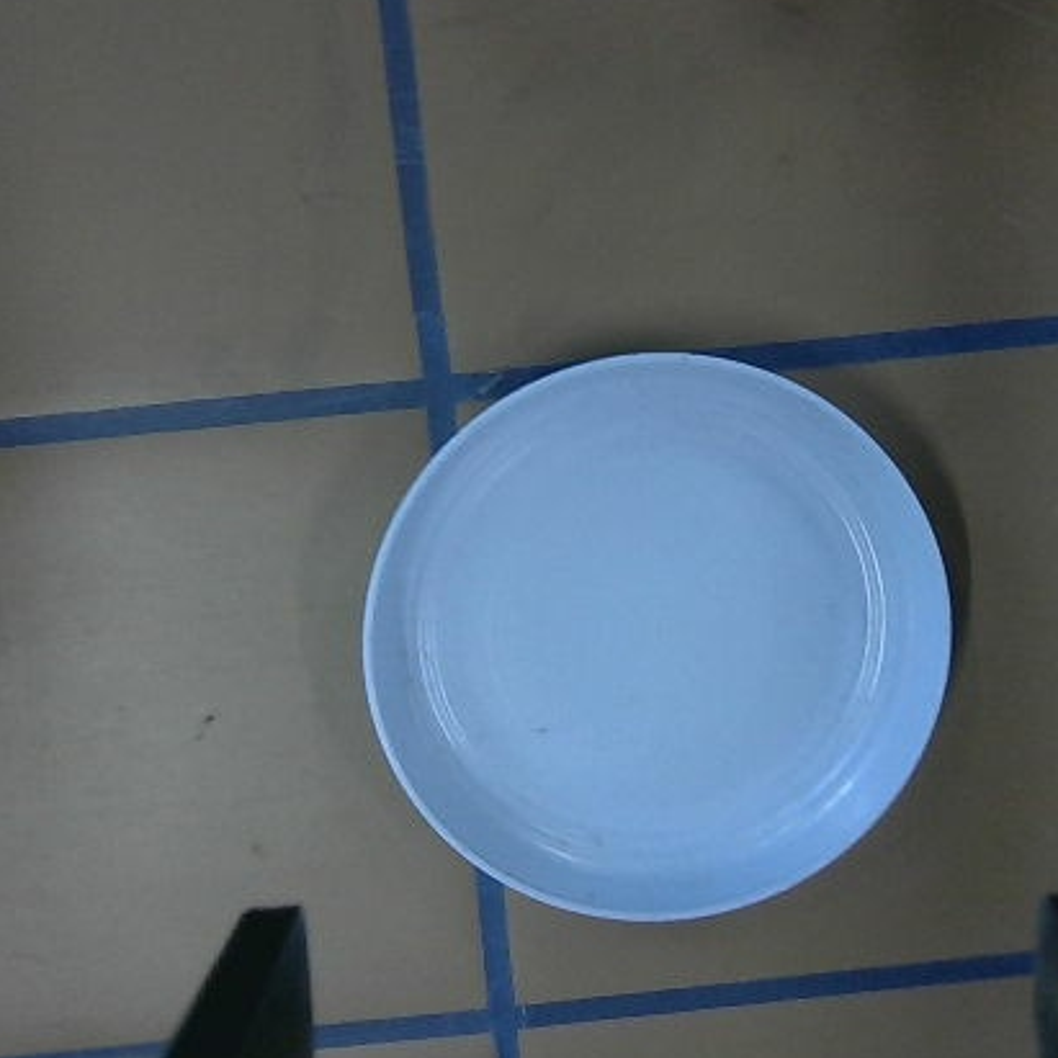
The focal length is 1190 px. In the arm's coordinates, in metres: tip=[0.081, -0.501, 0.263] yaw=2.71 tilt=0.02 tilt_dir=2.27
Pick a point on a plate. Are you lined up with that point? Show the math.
Plate: pixel (660, 593)
Going straight down, the gripper lands at: (600, 585)
Error right in the image ≈ 0.021 m
Error up in the image ≈ -0.003 m
Image right, in the arm's axes = (cos(yaw), sin(yaw)) = (cos(2.71), sin(2.71)) = (-0.908, 0.418)
Image up, in the arm's axes = (-sin(yaw), cos(yaw)) = (-0.418, -0.908)
Move = error right · image right + error up · image up = 0.021 · (-0.908, 0.418) + (-0.003) · (-0.418, -0.908) = (-0.018, 0.012) m
Target = tip + move = (0.081, -0.501) + (-0.018, 0.012) = (0.063, -0.489) m
Length of the move = √((-0.018)² + 0.012²) = 0.022 m
Lined up (within 0.02 m)? 0.022 ≥ 0.02, so no
